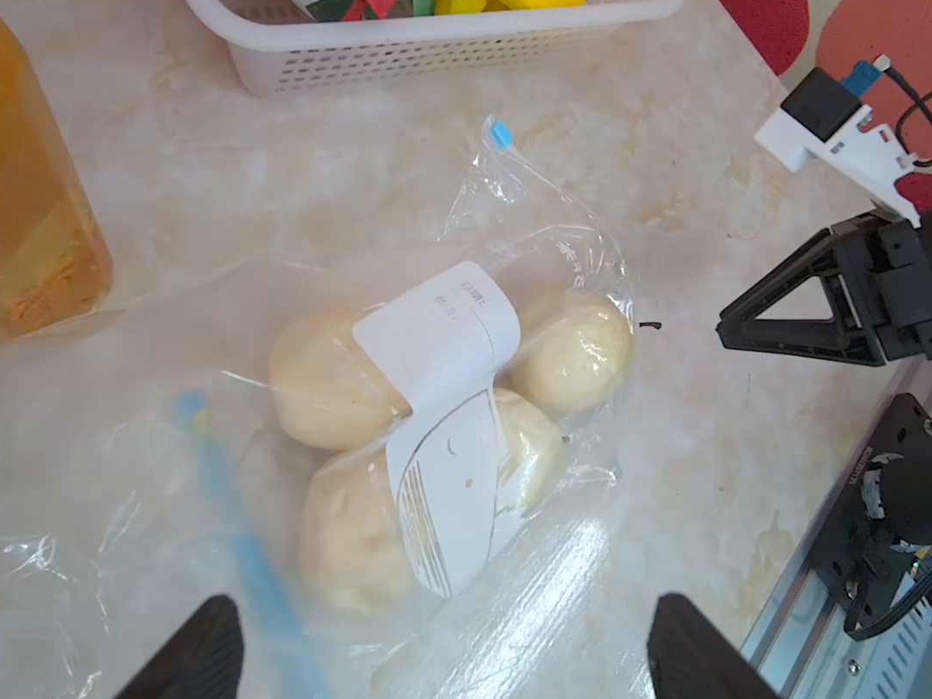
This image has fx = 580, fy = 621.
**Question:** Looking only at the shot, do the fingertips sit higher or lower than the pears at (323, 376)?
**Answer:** lower

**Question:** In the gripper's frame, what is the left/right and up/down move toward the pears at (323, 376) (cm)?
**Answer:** 6.5 to the left and 8.2 down

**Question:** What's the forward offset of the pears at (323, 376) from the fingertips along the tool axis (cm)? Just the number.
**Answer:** 18.5

